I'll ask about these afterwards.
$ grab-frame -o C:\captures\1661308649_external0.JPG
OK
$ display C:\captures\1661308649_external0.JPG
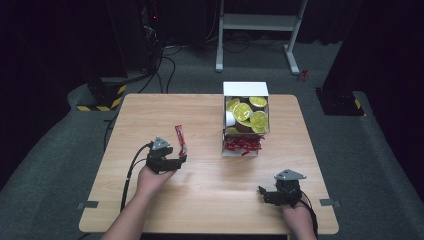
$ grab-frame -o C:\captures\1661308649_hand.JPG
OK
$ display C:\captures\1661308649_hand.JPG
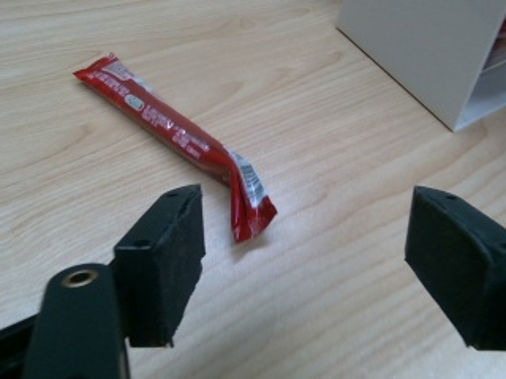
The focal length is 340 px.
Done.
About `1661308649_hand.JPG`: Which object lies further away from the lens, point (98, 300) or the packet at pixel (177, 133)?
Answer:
packet at pixel (177, 133)
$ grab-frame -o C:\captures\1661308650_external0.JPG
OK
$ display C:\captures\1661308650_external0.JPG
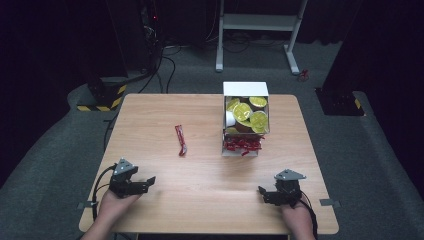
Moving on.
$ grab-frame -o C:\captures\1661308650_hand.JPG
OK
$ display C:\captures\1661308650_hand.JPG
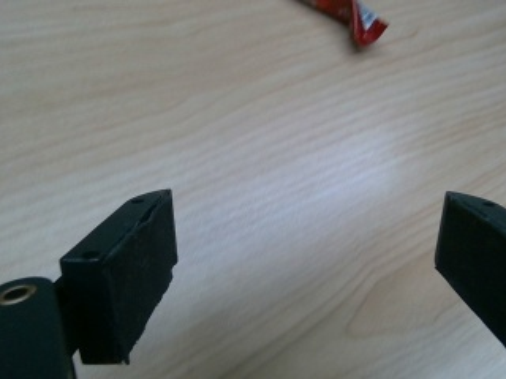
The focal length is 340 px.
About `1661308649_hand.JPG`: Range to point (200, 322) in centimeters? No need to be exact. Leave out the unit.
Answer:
14
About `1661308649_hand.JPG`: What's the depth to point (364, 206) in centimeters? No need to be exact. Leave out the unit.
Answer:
17
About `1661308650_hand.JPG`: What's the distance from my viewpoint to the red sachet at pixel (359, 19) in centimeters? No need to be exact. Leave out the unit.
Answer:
20
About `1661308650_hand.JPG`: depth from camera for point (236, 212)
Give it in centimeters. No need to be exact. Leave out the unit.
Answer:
14
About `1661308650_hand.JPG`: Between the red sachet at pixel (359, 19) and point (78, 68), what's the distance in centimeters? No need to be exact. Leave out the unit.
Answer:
16
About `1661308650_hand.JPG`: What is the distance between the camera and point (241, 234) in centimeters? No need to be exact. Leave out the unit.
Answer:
14
